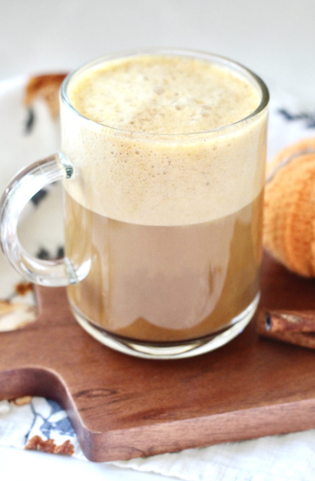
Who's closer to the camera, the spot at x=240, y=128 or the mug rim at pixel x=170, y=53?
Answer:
the spot at x=240, y=128
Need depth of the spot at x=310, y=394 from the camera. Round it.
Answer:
0.35 m
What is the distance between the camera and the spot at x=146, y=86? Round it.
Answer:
0.36 m
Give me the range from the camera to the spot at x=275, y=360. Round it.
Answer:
0.37 m
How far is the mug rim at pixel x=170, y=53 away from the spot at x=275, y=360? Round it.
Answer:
0.13 m
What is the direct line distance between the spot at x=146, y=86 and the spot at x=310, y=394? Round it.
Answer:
0.13 m
